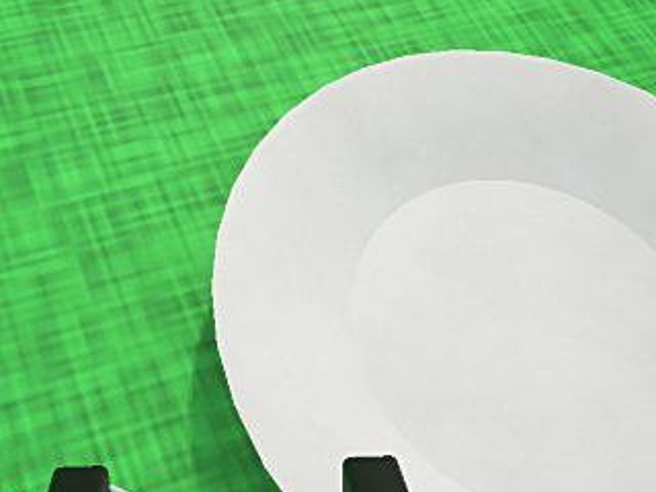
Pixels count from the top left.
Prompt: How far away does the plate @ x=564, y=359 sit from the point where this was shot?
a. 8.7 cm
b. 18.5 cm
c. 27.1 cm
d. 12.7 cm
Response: c

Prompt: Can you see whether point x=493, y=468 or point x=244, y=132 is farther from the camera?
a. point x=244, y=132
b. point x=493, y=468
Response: a

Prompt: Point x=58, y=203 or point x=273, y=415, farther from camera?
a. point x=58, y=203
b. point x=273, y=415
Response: a

